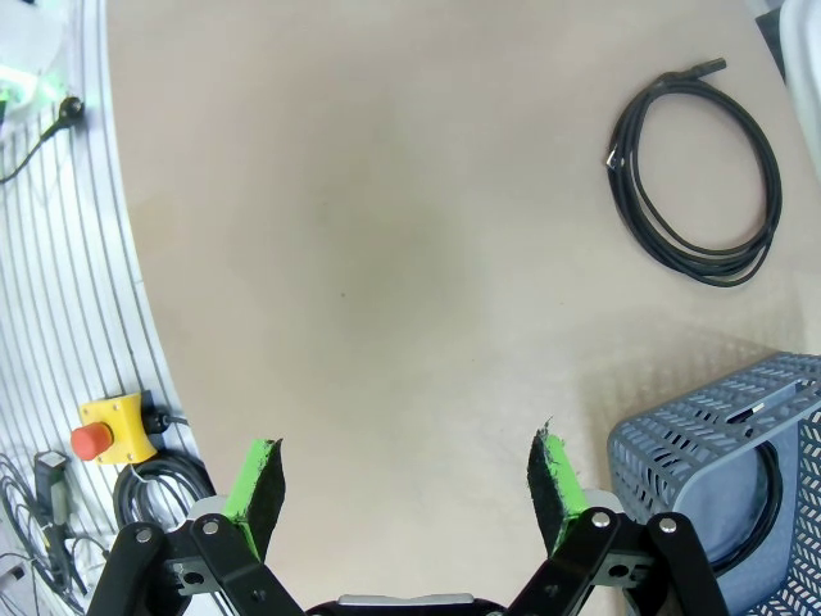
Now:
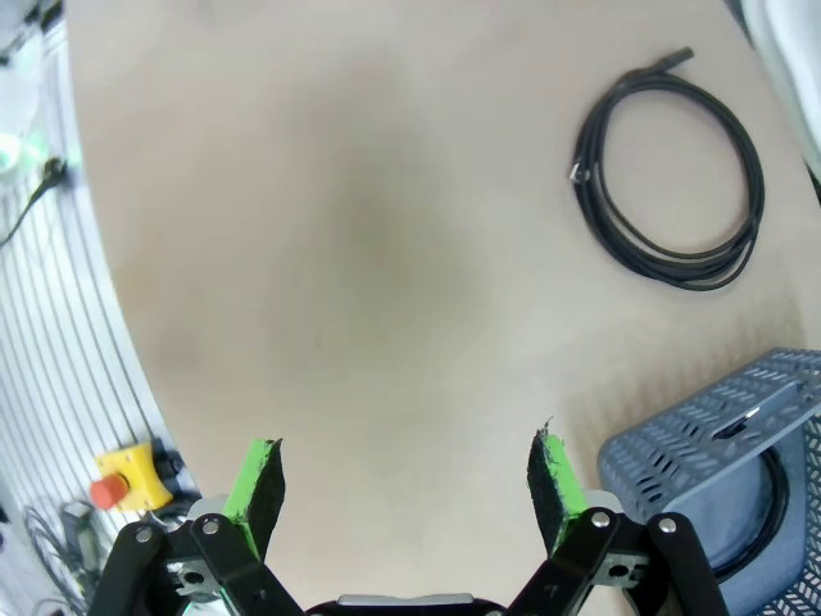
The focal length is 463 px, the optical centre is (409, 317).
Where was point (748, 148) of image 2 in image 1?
[769, 158]
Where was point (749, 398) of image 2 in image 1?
[759, 391]
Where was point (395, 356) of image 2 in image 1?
[420, 317]
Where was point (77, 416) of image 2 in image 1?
[65, 364]
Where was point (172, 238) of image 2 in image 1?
[200, 177]
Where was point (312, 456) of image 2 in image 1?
[322, 414]
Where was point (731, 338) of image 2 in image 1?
[741, 336]
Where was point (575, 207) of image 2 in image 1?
[608, 192]
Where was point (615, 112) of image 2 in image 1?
[650, 108]
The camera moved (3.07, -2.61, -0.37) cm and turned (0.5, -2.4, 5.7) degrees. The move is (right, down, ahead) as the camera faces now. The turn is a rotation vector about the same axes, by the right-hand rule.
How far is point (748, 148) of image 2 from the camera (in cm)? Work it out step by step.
Match in image 1: (769, 158)
Lens distortion: too large to triangulate
Estimated depth ≈ 28.0 cm
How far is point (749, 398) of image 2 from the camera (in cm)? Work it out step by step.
Match in image 1: (759, 391)
Lens distortion: too large to triangulate
Estimated depth ≈ 25.1 cm
